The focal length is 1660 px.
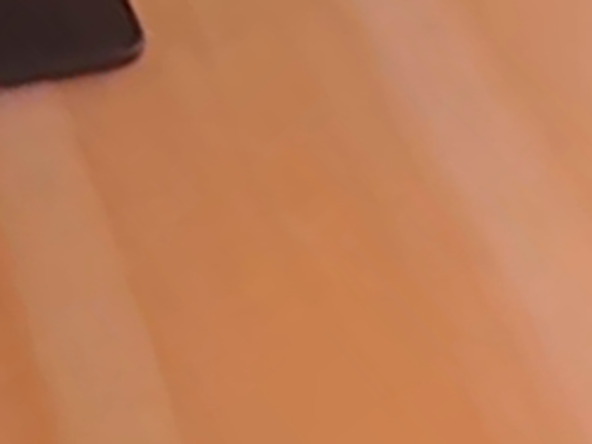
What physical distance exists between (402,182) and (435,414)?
0.392 feet

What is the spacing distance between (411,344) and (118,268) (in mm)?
127

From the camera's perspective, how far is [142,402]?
662 mm

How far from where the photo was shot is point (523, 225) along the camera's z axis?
0.748 metres

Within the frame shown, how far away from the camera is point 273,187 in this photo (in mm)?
733

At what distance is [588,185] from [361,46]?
0.404 ft

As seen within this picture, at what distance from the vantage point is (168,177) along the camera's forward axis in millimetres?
723

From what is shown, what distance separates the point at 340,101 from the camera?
0.772 m

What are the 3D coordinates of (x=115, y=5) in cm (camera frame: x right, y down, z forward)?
(-8.2, -9.8, 74.9)

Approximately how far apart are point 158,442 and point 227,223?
4.32 inches

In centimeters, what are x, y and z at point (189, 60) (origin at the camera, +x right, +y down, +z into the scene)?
(-4.9, -7.4, 75.8)

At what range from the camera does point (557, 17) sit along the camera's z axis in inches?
32.39

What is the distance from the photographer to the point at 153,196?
71.6 centimetres

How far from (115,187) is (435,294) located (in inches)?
5.70

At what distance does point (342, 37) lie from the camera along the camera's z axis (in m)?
0.794

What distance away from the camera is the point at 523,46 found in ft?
2.670

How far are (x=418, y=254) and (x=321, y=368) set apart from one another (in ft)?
0.258

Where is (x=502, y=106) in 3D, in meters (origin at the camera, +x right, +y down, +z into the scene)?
(0.096, -0.055, 0.792)
